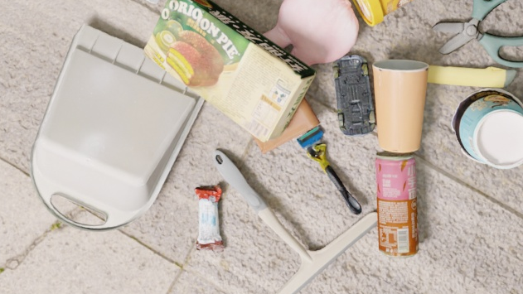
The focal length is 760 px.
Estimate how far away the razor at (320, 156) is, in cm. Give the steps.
Edges: (302, 134), (361, 211)
Physical size parallel to the image plane ≈ 14.4 cm
Apparent size = √((361 − 302)² + (211 − 134)²) = 97 px
Depth = focal length × physical size ÷ apparent size = 760 × 14.4 ÷ 97 = 112.8 cm
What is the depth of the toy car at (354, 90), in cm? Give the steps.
Edges: (350, 55), (358, 134)
Physical size parallel to the image plane ≈ 11.8 cm
Apparent size = √((358 − 350)² + (134 − 55)²) = 79 px
Depth = focal length × physical size ÷ apparent size = 760 × 11.8 ÷ 79 = 113.5 cm
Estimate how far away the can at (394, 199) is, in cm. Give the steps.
Edges: (394, 155), (398, 256)
Physical size parallel to the image plane ≈ 14.7 cm
Apparent size = √((398 − 394)² + (256 − 155)²) = 101 px
Depth = focal length × physical size ÷ apparent size = 760 × 14.7 ÷ 101 = 110.6 cm
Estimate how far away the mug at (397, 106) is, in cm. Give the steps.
Edges: (400, 59), (400, 154)
Physical size parallel to the image plane ≈ 13.5 cm
Apparent size = 154 − 59 = 95 px
Depth = focal length × physical size ÷ apparent size = 760 × 13.5 ÷ 95 = 108.0 cm
